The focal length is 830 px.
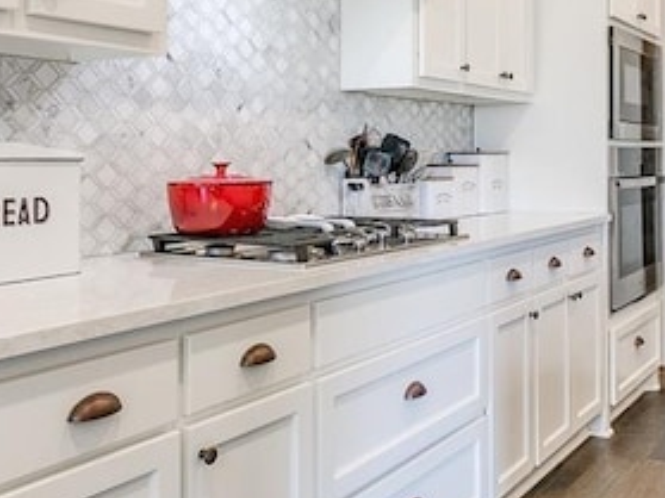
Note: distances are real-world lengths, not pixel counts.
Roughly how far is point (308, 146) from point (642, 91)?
1.72 m

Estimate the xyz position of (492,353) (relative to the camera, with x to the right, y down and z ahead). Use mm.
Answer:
(468, 299, 2414)

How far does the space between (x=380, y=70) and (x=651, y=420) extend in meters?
1.93

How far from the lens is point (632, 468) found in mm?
2963

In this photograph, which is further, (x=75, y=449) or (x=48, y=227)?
(x=48, y=227)

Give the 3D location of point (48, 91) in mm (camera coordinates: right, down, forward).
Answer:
(-622, -359, 1938)

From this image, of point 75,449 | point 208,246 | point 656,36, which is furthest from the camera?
point 656,36

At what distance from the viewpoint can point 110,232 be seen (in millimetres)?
2110

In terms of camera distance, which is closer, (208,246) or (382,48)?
(208,246)

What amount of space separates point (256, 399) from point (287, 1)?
4.53ft

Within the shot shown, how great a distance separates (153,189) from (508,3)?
5.45 feet

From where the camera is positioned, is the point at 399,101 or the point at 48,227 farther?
the point at 399,101

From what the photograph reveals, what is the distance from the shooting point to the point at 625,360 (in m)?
3.44

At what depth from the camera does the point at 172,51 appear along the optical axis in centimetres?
220

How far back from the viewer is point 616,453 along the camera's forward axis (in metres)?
3.11

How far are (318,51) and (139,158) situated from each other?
2.61ft

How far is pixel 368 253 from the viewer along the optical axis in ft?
6.42

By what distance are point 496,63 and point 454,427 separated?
147cm

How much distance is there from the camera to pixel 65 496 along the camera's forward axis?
1.33 m

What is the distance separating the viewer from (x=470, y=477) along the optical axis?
237 centimetres

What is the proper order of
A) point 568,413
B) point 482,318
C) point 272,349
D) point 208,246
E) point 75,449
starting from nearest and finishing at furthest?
point 75,449
point 272,349
point 208,246
point 482,318
point 568,413

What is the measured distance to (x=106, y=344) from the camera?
1368mm

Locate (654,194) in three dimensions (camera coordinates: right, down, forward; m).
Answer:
(1.49, -0.25, 3.67)
